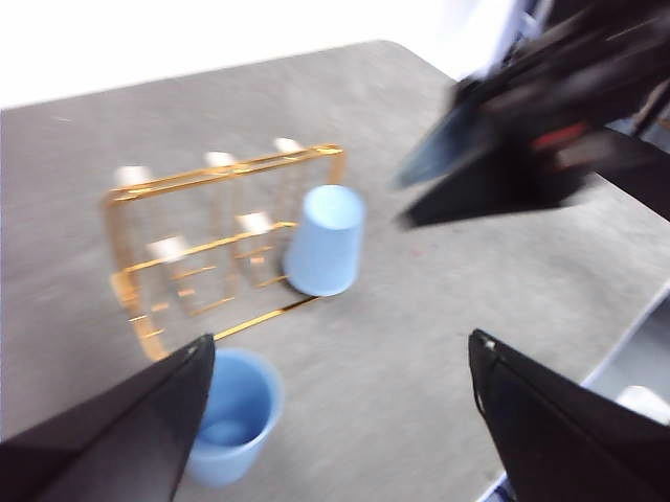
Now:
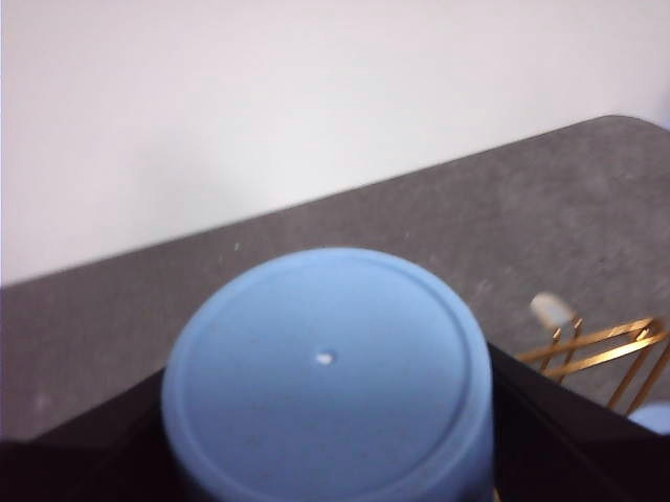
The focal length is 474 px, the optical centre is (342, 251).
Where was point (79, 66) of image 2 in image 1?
out of view
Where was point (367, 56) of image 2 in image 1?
out of view
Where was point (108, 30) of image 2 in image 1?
out of view
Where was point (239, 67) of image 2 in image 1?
out of view
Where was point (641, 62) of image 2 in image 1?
out of view
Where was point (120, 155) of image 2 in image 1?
out of view
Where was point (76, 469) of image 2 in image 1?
on the gripper
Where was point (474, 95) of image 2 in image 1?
[267, 6]
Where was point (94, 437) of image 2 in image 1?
on the gripper
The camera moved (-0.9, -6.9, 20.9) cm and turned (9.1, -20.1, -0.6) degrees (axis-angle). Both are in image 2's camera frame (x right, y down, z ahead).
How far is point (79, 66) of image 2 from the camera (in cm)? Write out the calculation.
Same point in image 1: out of view, so can't triangulate
Depth by eye ≈ 46.2 cm
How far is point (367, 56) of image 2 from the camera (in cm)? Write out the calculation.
Same point in image 1: out of view, so can't triangulate
Depth by eye ≈ 57.9 cm
